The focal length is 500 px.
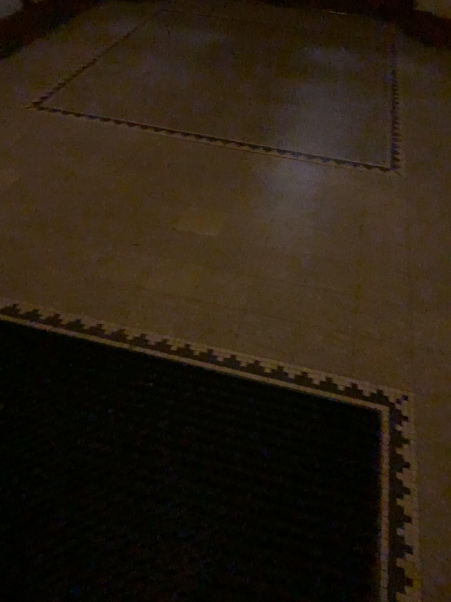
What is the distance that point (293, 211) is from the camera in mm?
2342

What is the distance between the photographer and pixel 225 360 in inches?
65.3

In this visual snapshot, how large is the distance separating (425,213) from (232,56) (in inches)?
86.8

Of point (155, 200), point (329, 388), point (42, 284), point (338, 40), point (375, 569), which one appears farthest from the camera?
point (338, 40)

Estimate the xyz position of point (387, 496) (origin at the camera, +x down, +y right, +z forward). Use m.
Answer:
(0.55, 0.44, 1.35)

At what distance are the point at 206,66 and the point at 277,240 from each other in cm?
208

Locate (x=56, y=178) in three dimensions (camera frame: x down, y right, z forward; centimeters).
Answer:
(-56, -81, 241)

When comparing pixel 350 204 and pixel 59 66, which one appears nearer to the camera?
pixel 350 204

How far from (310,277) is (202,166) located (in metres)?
0.94

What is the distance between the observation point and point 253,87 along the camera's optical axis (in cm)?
341

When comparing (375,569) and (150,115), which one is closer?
(375,569)

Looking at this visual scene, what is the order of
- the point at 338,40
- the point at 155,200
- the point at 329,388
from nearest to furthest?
the point at 329,388
the point at 155,200
the point at 338,40

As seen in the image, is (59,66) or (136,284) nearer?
(136,284)

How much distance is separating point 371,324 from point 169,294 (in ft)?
2.47

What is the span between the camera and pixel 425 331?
182 cm

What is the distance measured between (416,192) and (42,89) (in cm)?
234

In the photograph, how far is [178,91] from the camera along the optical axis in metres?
3.26

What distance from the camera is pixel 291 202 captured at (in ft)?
7.87

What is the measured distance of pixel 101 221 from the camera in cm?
218

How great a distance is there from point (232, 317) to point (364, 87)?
2528mm

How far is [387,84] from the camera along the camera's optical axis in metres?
3.62

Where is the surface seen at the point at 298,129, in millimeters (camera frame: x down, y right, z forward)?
(-983, 439, 2973)

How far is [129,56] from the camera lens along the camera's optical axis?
3.66 m
